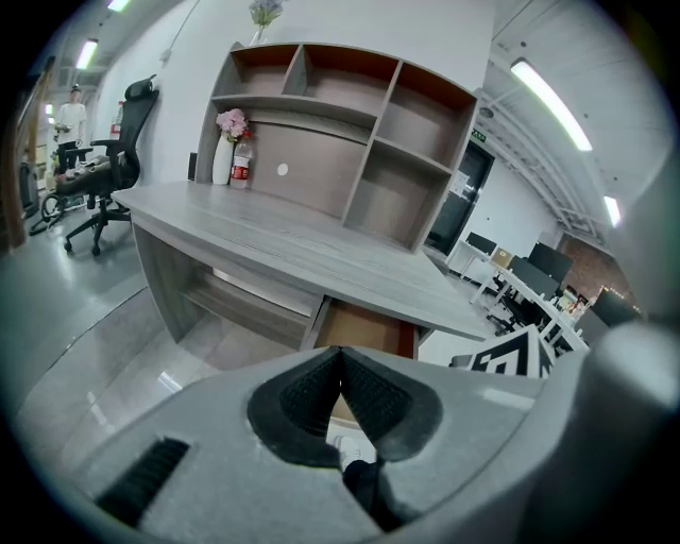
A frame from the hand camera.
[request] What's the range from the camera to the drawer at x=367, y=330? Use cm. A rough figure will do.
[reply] Roughly 32 centimetres
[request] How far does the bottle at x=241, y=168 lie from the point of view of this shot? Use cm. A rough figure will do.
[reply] Roughly 51 centimetres
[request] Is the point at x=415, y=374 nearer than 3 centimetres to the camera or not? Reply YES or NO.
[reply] NO
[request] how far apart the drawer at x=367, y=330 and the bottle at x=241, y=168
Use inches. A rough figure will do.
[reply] Roughly 28 inches
